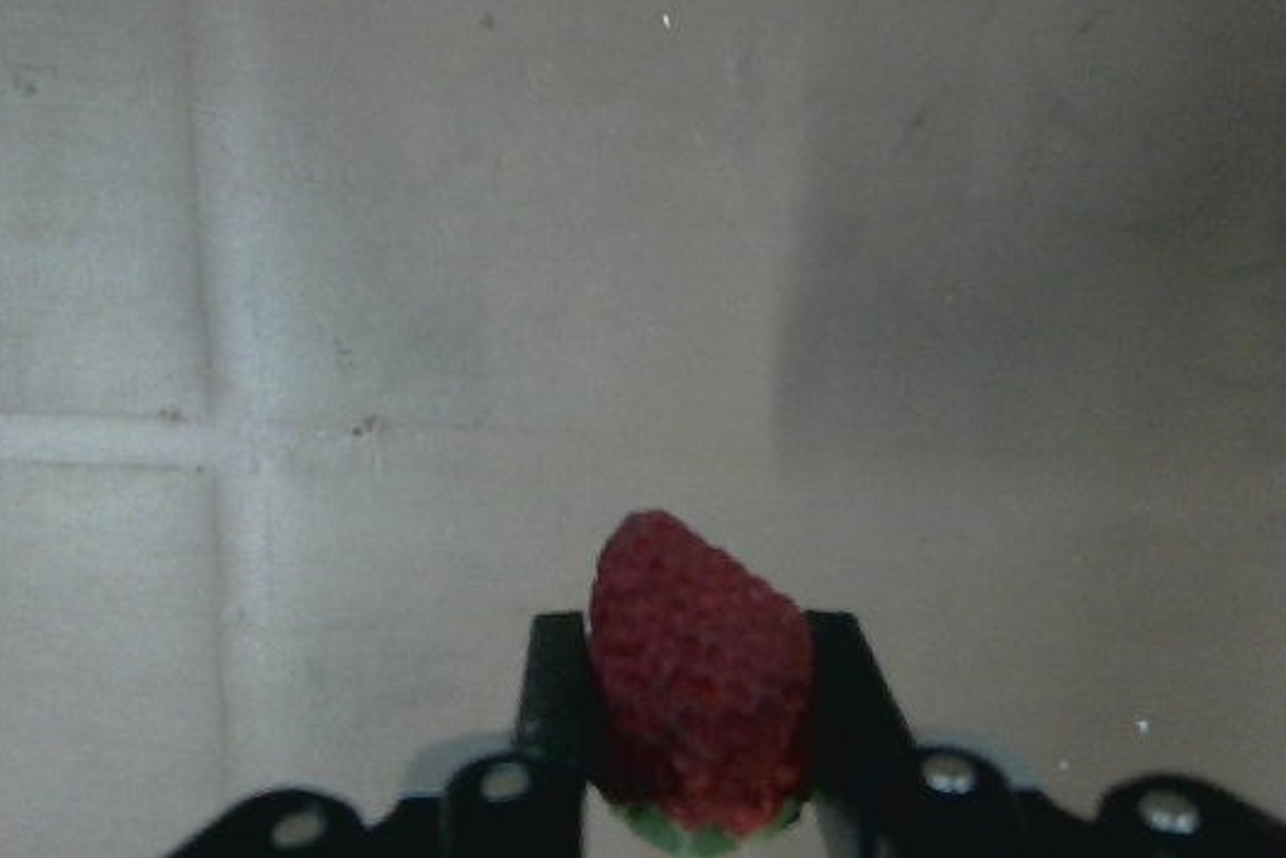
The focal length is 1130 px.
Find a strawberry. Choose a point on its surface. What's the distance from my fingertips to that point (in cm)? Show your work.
Where the fingertips would meet: pixel (694, 687), depth ≈ 16.0 cm
Strawberry: pixel (698, 647), depth ≈ 13.4 cm
Ahead = object depth - fingertip depth = 13.4 - 16.0 = -2.6 cm
Right of the fingertips ≈ -0.1 cm
Down from the fingertips ≈ -1.4 cm
Distance = sqrt(ahead^2 + right^2 + down^2) = sqrt((-2.6)^2 + (-0.1)^2 + (-1.4)^2) = 3.0 cm
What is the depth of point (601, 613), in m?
0.145
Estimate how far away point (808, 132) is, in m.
0.198
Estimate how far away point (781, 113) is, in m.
0.198
